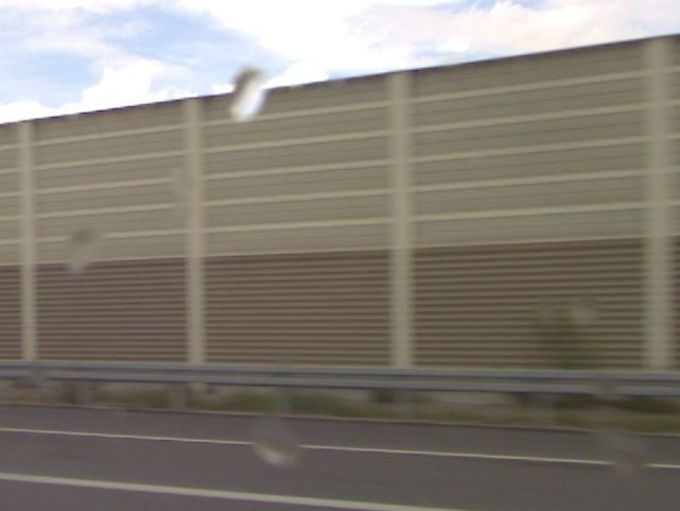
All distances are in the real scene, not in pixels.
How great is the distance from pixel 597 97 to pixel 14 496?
1275 cm

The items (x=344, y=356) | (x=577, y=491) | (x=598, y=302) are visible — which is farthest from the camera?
(x=344, y=356)

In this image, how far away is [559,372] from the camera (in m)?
18.2

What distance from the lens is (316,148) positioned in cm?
1985

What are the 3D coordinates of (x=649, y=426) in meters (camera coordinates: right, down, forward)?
(4.28, 2.37, 16.32)

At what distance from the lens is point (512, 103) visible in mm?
18847

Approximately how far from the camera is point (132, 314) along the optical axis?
2078 centimetres

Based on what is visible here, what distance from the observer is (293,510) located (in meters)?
8.42

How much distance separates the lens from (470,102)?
750 inches

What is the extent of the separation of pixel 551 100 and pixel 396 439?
285 inches

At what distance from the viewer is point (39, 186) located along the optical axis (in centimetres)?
2175

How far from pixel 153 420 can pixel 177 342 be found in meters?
4.79

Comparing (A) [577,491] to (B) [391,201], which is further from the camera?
(B) [391,201]

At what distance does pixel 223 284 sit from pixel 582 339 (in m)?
6.36

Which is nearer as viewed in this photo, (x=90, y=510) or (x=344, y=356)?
(x=90, y=510)

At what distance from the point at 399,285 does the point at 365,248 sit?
0.94 meters

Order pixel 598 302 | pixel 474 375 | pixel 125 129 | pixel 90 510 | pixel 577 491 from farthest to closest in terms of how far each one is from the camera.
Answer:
pixel 125 129
pixel 598 302
pixel 474 375
pixel 577 491
pixel 90 510

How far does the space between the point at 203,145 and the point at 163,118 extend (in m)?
1.06

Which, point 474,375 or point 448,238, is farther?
point 448,238

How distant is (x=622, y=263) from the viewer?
59.3ft

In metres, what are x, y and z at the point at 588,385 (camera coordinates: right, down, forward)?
(3.28, 1.73, 15.45)

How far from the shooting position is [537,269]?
726 inches

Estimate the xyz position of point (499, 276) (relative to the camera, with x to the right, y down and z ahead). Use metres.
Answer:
(2.55, 0.37, 18.65)
